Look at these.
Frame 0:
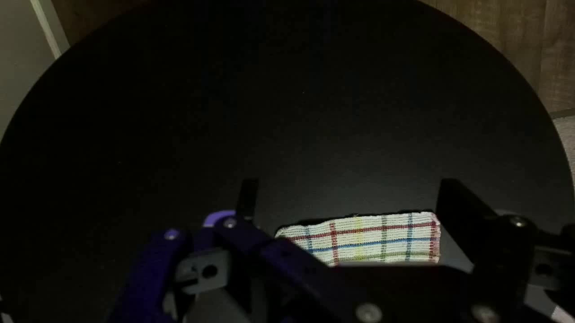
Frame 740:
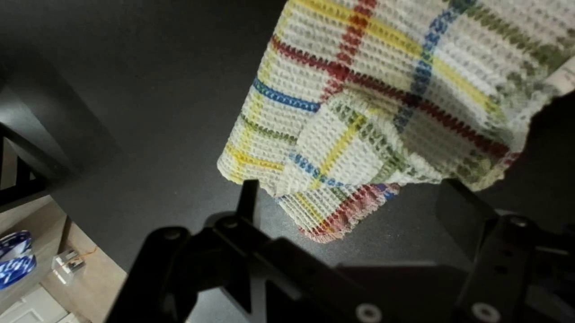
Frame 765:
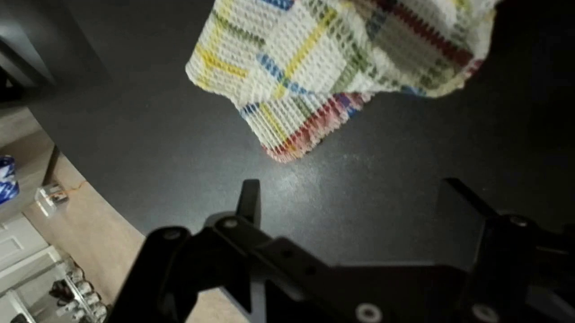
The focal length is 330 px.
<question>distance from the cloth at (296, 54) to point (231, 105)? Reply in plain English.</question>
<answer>approx 0.099 meters</answer>
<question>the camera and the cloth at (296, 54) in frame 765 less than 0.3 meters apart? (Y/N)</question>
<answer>Y</answer>
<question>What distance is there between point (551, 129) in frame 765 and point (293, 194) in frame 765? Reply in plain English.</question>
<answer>My estimate is 0.172 meters.</answer>
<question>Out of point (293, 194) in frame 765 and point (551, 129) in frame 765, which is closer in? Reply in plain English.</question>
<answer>Pretty sure it's point (551, 129) in frame 765.</answer>
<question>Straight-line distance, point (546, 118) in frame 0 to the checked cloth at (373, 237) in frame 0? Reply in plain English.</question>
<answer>They're about 0.321 meters apart.</answer>
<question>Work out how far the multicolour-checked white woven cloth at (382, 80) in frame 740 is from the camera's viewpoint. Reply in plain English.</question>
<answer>Roughly 0.180 meters from the viewpoint.</answer>
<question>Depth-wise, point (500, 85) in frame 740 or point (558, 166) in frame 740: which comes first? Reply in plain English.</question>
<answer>It's point (500, 85) in frame 740.</answer>
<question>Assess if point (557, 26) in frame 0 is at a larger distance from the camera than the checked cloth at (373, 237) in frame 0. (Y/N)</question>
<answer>Y</answer>
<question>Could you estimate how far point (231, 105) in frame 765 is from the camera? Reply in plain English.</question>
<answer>The depth is 0.272 meters.</answer>
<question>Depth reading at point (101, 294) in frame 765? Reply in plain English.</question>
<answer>About 3.276 meters.</answer>
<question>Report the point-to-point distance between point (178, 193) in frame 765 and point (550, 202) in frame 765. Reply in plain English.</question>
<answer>My estimate is 0.330 meters.</answer>
